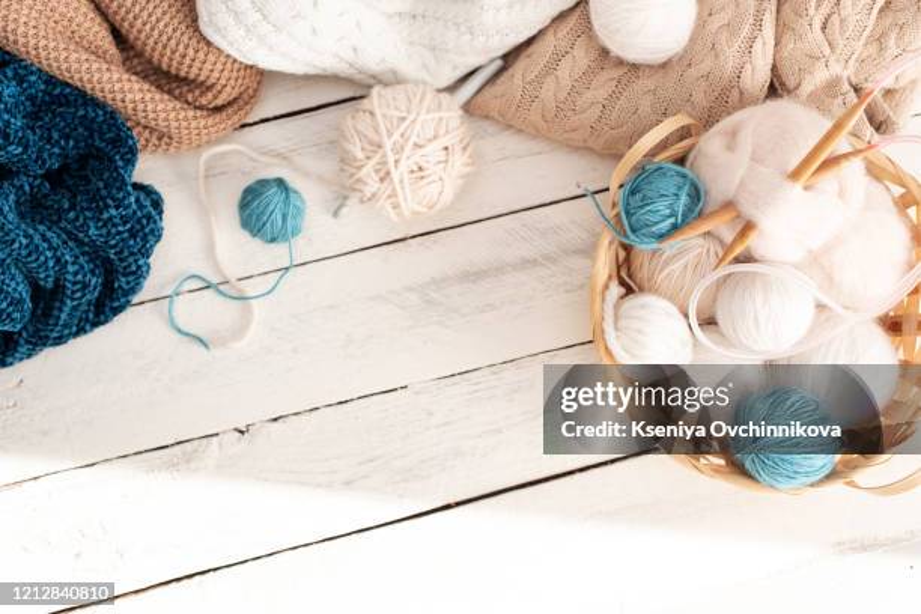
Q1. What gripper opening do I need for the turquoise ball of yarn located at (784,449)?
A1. about 0.071 m

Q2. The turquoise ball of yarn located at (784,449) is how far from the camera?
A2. about 0.896 m

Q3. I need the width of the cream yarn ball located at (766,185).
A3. about 0.105 m

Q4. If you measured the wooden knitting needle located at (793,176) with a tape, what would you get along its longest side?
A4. about 0.161 m

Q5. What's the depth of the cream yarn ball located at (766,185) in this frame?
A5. about 0.876 m

